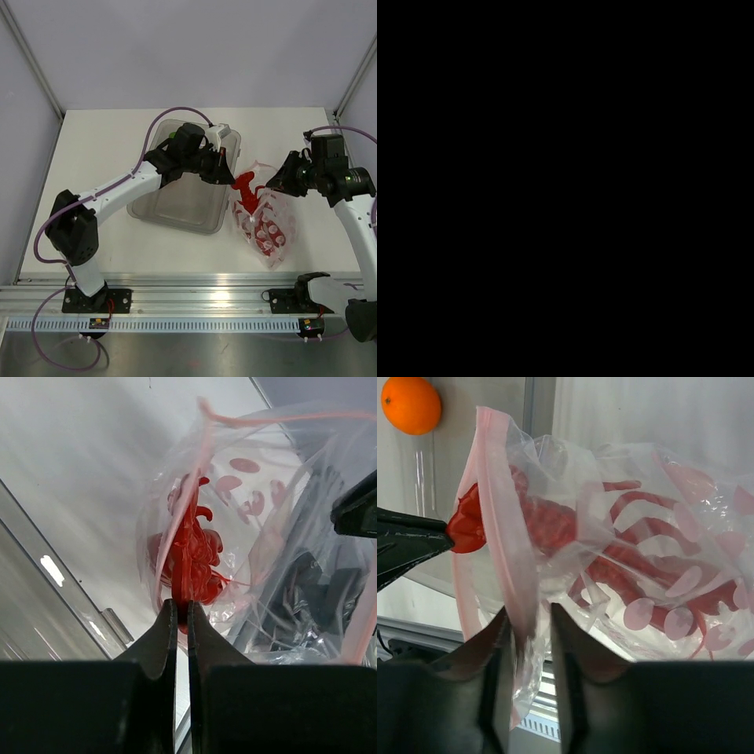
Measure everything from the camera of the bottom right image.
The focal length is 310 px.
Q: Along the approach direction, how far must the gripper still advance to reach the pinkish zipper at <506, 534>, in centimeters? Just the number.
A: 1.8
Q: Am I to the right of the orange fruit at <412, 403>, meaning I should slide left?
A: yes
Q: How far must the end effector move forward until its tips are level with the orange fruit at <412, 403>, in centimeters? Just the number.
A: 34.3
